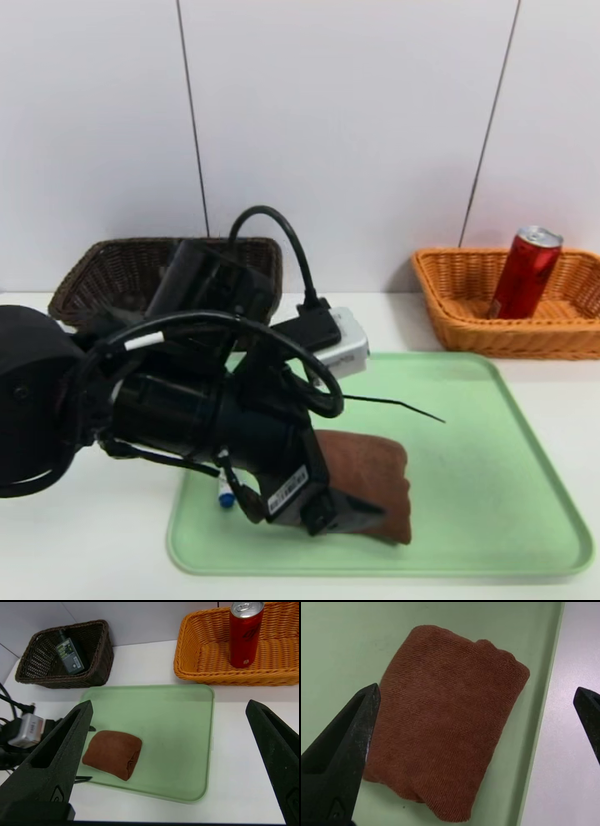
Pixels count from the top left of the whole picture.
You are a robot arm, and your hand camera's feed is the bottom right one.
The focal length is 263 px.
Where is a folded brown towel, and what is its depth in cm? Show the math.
Position in the image: (447, 725)
Edges: (404, 798), (471, 640)
Span in the image = sqrt((471 - 404)^2 + (798 - 640)^2) = 172 px
True span ≈ 11.1 cm
Depth = focal length * true span / span in the image = 263 * 11.1 / 172 = 17.0 cm
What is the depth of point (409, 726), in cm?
16.1
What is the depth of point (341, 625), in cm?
23.3
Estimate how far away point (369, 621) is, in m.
0.233
